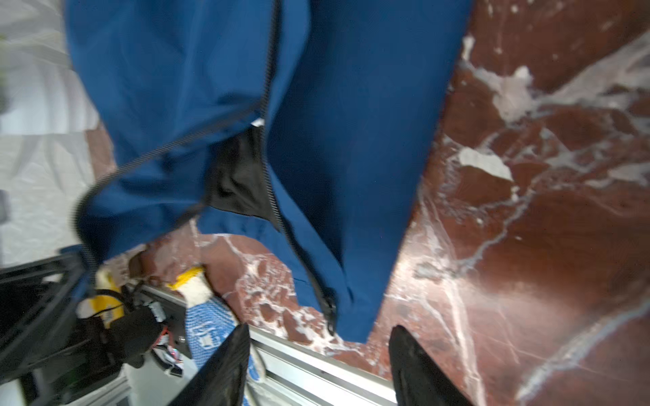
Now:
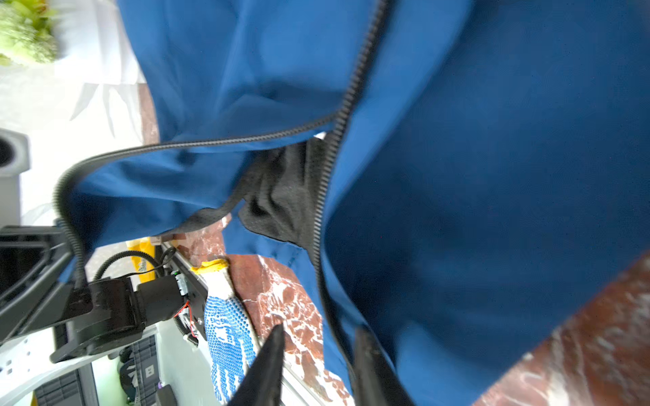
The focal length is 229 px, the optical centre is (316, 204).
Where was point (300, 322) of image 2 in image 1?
[276, 287]
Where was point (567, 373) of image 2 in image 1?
[432, 223]
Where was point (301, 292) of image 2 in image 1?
[271, 259]
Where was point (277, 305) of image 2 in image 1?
[254, 282]
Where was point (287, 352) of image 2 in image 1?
[269, 322]
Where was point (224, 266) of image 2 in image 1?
[200, 270]
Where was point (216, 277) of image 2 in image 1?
[194, 283]
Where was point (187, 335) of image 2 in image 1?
[168, 369]
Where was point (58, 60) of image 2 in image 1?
[4, 115]
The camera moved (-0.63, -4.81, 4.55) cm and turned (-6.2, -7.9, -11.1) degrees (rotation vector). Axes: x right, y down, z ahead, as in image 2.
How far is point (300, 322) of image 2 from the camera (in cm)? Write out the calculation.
In image 1: (276, 287)
Lens distortion: small, but non-square pixels can throw off triangulation
Estimated depth ≈ 19.7 cm
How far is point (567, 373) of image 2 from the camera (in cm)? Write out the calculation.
In image 1: (432, 223)
Lens distortion: small, but non-square pixels can throw off triangulation
Estimated depth ≈ 8.6 cm
